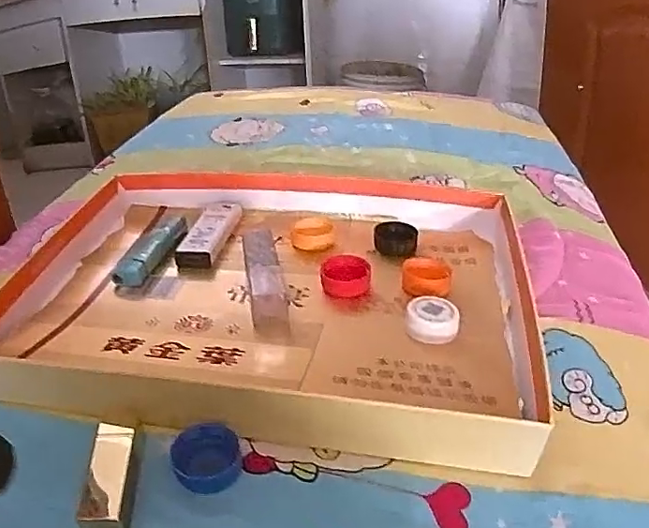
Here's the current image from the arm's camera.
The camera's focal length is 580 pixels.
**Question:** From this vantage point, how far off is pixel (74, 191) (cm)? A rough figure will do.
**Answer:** Its depth is about 53 centimetres.

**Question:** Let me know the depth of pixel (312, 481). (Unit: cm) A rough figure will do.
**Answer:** Roughly 23 centimetres from the viewpoint.

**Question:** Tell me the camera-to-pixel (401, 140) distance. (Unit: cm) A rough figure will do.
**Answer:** About 60 centimetres from the camera.

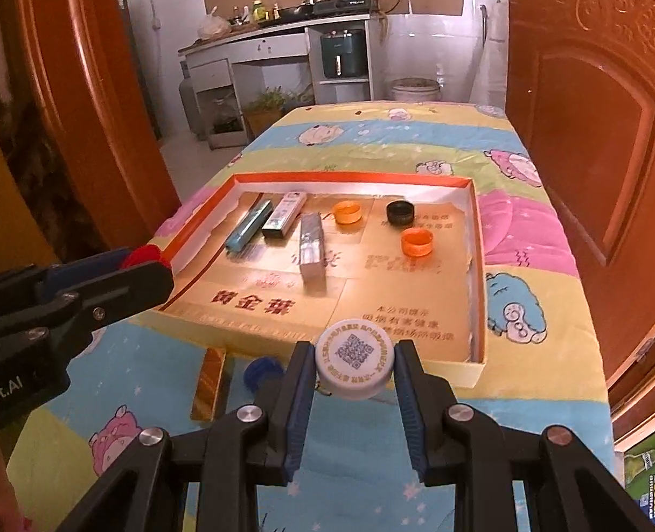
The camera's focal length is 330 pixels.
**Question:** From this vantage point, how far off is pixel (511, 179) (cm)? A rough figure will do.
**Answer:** Its depth is about 38 centimetres.

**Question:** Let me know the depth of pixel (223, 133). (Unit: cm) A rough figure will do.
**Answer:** Roughly 207 centimetres from the viewpoint.

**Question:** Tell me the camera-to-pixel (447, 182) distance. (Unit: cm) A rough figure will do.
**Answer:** About 34 centimetres from the camera.

